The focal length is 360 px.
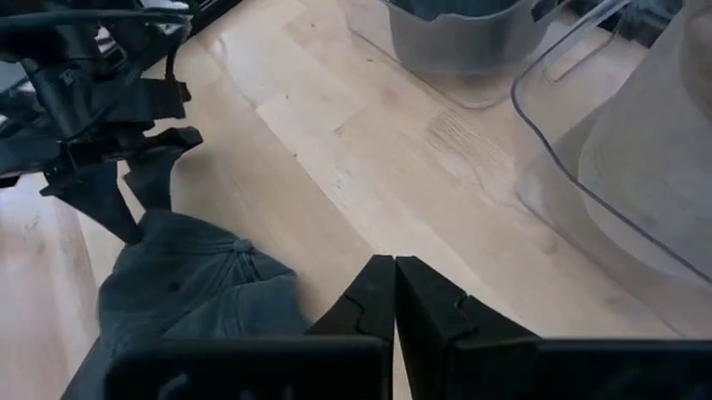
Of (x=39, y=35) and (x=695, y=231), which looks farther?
(x=39, y=35)

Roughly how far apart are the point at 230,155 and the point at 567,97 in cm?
33.8

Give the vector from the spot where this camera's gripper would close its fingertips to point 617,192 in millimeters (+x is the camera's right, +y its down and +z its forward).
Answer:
(140, -25, 98)

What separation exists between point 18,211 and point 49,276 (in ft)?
0.44

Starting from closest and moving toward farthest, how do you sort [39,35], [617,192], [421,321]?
[421,321], [617,192], [39,35]

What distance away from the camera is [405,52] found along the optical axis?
370 millimetres

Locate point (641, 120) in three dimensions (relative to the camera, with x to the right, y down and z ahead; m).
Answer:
(0.153, -0.045, 0.193)

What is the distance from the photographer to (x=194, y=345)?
3.6cm

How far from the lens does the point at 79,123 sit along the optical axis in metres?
0.28

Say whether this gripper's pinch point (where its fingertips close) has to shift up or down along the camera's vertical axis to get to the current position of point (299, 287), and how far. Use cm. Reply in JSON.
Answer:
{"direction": "down", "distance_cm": 5.2}

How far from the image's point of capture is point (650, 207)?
191 millimetres

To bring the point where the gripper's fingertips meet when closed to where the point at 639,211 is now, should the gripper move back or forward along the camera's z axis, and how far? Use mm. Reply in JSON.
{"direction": "forward", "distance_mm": 88}

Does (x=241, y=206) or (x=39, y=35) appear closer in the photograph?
(x=39, y=35)

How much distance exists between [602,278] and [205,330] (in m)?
0.30

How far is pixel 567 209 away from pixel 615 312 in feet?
0.26

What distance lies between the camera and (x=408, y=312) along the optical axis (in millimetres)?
84

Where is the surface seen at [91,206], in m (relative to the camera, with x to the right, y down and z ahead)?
(-0.225, 0.002, 0.303)

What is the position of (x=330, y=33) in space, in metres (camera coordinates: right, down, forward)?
(-0.034, -0.211, 0.447)

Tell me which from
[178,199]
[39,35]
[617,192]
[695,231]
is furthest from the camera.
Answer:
[178,199]

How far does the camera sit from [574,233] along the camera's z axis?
10.55 inches

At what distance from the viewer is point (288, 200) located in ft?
1.14

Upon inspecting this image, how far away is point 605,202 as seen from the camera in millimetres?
214

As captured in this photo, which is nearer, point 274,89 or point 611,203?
point 611,203

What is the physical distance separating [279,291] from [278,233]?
0.197ft

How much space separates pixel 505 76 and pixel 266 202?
0.860 ft

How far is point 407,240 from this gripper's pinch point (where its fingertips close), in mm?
193

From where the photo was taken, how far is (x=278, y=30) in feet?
1.58
